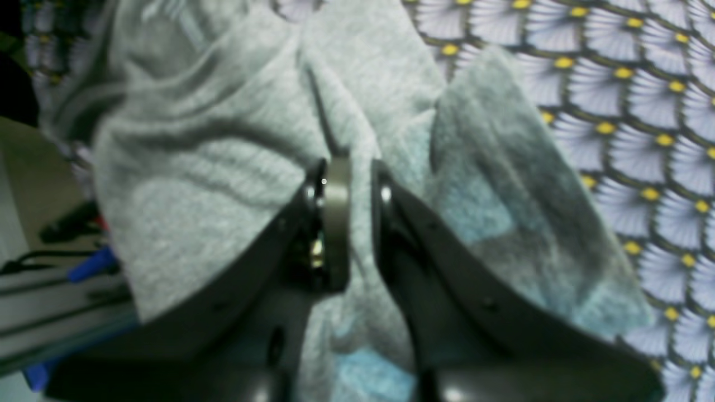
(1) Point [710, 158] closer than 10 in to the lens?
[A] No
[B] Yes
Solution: [B] Yes
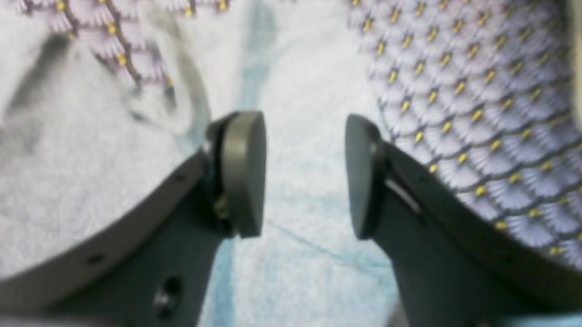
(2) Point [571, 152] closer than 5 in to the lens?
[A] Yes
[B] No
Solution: [B] No
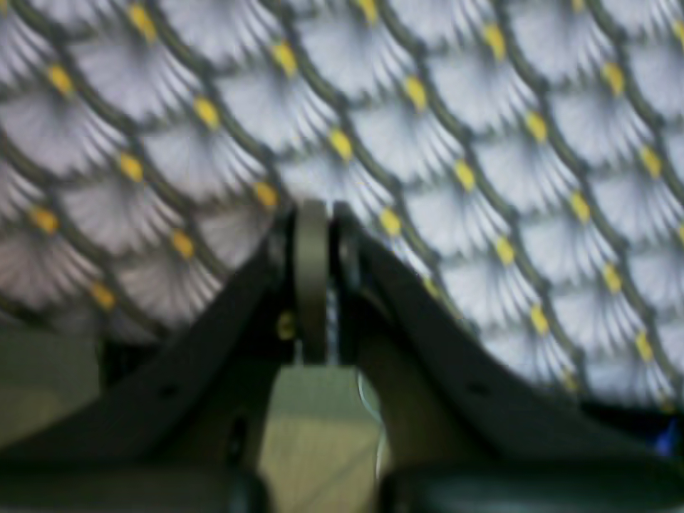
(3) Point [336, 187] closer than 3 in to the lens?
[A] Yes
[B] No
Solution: [B] No
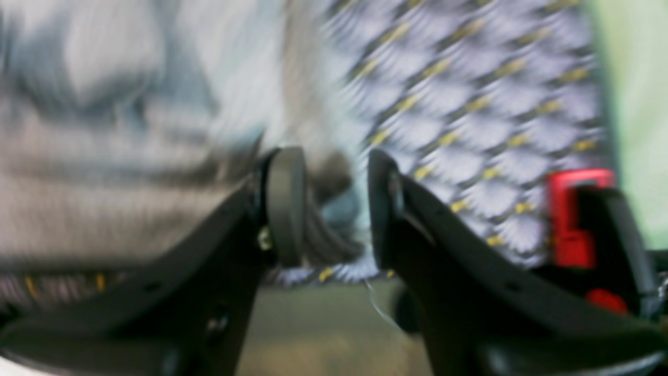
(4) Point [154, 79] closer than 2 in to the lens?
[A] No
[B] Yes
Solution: [A] No
